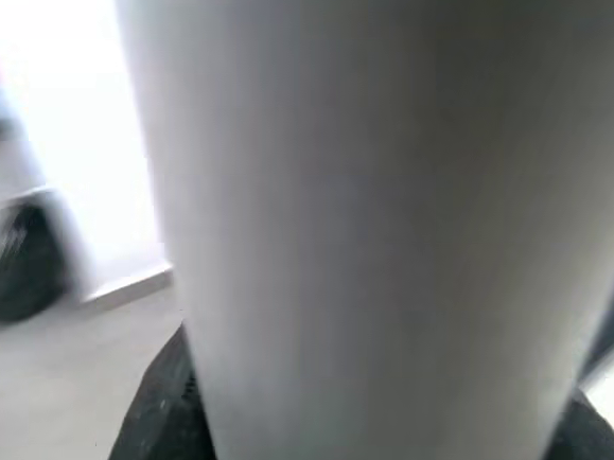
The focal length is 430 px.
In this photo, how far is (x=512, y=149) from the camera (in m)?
0.043

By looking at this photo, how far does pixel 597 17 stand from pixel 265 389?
5.9 cm

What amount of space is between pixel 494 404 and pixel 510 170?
1.46 inches

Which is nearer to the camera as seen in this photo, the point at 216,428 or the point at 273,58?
the point at 273,58

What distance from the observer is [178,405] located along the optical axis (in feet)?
0.214

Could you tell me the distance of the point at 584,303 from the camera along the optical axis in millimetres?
57

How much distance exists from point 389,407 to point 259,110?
45mm

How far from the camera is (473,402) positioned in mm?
61

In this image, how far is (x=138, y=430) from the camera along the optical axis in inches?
2.45

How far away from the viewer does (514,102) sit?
0.134 ft

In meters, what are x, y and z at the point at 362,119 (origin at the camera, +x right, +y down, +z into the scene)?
(0.005, -0.011, 0.041)

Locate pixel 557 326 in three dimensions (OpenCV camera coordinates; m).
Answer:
(0.034, 0.013, 0.057)

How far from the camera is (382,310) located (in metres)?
0.051

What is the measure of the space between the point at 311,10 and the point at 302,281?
1.15 inches

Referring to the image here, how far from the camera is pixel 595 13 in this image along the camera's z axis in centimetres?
3.8

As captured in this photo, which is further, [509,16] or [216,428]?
[216,428]

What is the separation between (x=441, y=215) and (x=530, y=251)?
0.042 feet

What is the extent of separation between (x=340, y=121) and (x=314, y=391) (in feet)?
0.127

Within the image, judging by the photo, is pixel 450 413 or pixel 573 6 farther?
pixel 450 413

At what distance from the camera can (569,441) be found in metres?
0.065

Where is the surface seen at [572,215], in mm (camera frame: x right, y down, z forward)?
(30, -2, 49)
